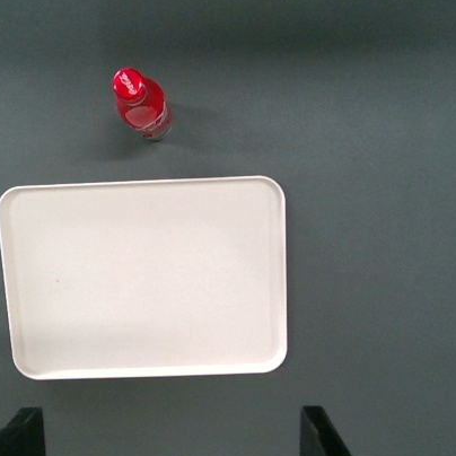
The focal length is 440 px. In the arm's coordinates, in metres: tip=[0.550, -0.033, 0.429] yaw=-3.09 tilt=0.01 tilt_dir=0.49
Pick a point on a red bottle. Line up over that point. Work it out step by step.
Red bottle: at (142, 108)
Going straight down, the gripper lands at: (192, 261)
Gap right in the image ≈ -0.040 m
Gap up in the image ≈ 0.167 m
Image right, in the arm's axes = (cos(yaw), sin(yaw)) = (cos(-3.09), sin(-3.09)) = (-0.999, -0.052)
Image up, in the arm's axes = (-sin(yaw), cos(yaw)) = (0.052, -0.999)
Move = gap right * image right + gap up * image up = -0.040 * (-0.999, -0.052) + 0.167 * (0.052, -0.999) = (0.049, -0.165) m
Goal = tip + move = (0.550, -0.033) + (0.049, -0.165) = (0.599, -0.198) m
Distance to move = sqrt(0.049^2 + (-0.165)^2) = 0.172 m
Lined up before moving (within 0.02 m)? 0.172 >= 0.02, so no
